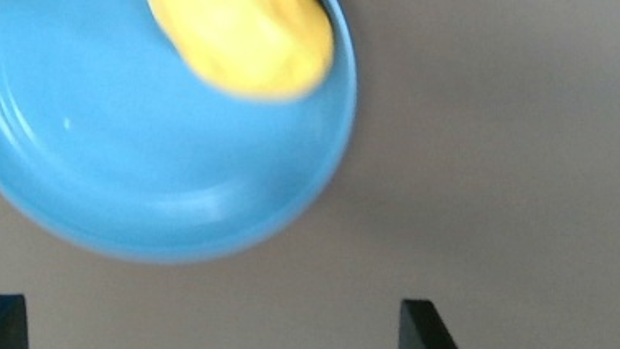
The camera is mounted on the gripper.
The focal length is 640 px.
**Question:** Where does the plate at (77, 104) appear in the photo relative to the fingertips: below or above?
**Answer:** The plate at (77, 104) appears above the fingertips in the photo.

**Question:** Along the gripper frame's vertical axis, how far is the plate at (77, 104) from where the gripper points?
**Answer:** The TCP, moving up or down in the gripper's frame to center on the plate at (77, 104), needs to go 0.029 meters up.

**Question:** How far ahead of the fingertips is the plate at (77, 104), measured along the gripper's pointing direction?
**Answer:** Depth-wise, along the approach, the plate at (77, 104) lies in front of the fingers by 0.166 meters.

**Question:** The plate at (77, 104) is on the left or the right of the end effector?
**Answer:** The lateral correction needed for the plate at (77, 104) is to the left.

